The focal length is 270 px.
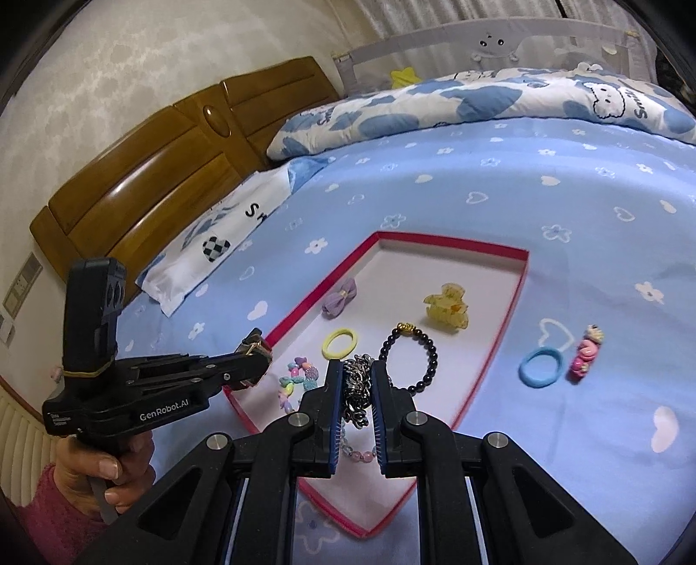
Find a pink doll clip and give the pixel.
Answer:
(587, 354)

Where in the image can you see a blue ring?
[540, 367]

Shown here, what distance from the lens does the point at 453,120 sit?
676 mm

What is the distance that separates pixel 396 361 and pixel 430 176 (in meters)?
0.397

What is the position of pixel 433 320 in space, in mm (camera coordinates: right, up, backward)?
(78, -21, -251)

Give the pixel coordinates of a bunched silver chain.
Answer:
[357,389]

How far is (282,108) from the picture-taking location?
1.078m

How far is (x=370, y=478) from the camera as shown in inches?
6.45

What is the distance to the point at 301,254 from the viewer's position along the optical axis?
454 millimetres

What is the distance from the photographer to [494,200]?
1.130ft

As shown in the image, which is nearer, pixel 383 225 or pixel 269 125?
pixel 383 225

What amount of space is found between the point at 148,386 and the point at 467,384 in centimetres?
22.3

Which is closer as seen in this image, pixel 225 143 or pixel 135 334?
pixel 135 334

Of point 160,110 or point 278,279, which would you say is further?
point 160,110

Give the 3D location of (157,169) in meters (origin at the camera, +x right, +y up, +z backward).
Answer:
(-0.735, 0.483, -0.719)

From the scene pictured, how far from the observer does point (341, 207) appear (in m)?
0.526

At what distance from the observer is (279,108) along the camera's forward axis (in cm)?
106.8

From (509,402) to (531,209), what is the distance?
0.902 ft

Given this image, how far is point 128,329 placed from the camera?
1.820 feet

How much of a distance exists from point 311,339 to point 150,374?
0.178 meters
